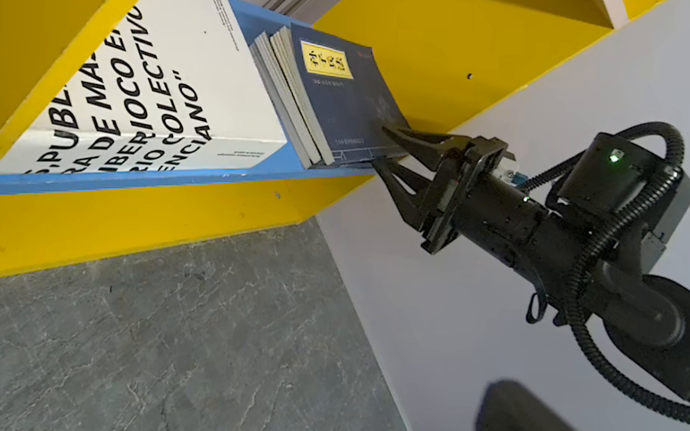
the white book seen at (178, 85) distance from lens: 31 centimetres
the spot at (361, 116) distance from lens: 55 centimetres
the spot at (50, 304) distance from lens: 38 centimetres
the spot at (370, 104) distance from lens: 58 centimetres
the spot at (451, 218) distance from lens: 51 centimetres
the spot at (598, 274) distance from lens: 46 centimetres
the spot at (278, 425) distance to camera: 54 centimetres
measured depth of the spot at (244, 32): 51 centimetres
